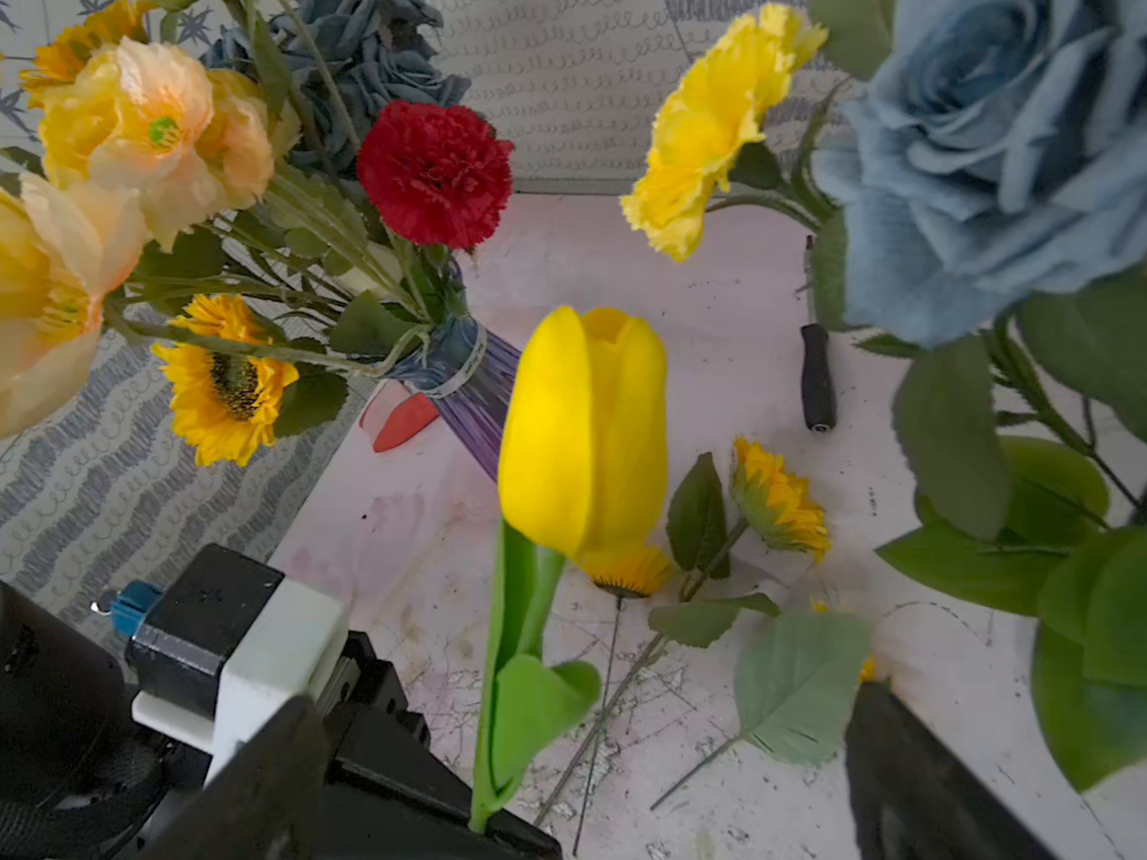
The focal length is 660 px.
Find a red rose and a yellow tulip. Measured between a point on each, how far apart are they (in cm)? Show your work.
Red rose: at (437, 173), depth ≈ 30.8 cm
Yellow tulip: at (581, 448), depth ≈ 12.0 cm
Gap across the image ≈ 11.3 cm
Depth gap = 30.8 − 12.0 = 18.8 cm
Straight-line distance = √(gap across the image² + depth gap²) = √(11.3² + 18.8²) = 21.9 cm
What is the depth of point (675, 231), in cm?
19.9
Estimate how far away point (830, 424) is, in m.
0.485
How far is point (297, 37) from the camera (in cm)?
37.0
